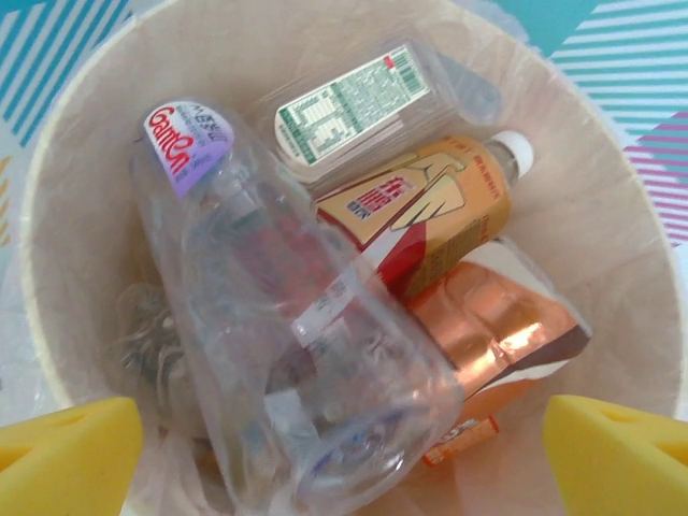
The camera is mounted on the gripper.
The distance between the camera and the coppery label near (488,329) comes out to 15.4cm.
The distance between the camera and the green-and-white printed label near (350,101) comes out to 20.5cm.
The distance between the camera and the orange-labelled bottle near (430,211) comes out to 19.4cm.
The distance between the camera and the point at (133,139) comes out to 17.4cm.
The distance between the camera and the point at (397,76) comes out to 20.8cm.
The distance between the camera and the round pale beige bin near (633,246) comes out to 20.8cm.
